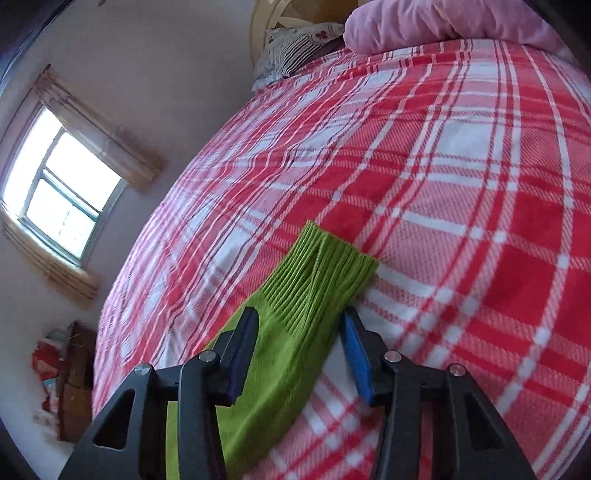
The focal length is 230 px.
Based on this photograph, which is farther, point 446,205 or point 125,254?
point 125,254

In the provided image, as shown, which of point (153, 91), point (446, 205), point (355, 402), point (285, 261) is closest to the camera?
point (355, 402)

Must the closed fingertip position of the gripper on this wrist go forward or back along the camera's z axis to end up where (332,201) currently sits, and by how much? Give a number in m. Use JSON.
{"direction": "forward", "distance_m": 0.048}

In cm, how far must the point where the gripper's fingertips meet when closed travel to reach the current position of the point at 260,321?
3.1

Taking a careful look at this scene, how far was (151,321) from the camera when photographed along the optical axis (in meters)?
0.30

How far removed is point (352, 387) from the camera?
9.6 cm

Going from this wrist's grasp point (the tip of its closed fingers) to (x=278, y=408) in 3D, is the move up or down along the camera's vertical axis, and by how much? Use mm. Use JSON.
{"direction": "down", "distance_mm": 48}

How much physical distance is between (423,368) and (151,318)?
0.38 m

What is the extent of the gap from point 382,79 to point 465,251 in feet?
1.00

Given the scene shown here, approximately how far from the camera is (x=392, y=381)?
63 mm

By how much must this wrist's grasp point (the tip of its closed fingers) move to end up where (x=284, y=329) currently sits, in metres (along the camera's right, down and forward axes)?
(-0.009, 0.009, 0.001)

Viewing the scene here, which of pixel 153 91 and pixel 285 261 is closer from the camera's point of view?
pixel 285 261

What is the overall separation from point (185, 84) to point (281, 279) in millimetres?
2180

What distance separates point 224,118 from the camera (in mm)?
1718

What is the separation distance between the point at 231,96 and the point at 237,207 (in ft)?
6.62

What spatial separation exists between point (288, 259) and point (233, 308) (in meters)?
0.07

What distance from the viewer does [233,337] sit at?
8.9cm

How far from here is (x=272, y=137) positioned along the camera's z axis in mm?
356

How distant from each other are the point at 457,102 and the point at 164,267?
1.646 feet

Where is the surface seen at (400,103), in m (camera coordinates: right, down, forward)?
(0.116, -0.168, 0.194)

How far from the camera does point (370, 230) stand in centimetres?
14.0

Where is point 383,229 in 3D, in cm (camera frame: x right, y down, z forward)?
(5.4, -1.5, 13.4)

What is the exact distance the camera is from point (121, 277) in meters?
0.84

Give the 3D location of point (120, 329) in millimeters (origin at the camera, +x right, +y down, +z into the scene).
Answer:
(-467, 202, 440)

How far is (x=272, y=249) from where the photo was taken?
0.628 feet

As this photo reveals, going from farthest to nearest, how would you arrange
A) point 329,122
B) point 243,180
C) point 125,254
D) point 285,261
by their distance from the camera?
point 125,254 > point 243,180 > point 329,122 > point 285,261
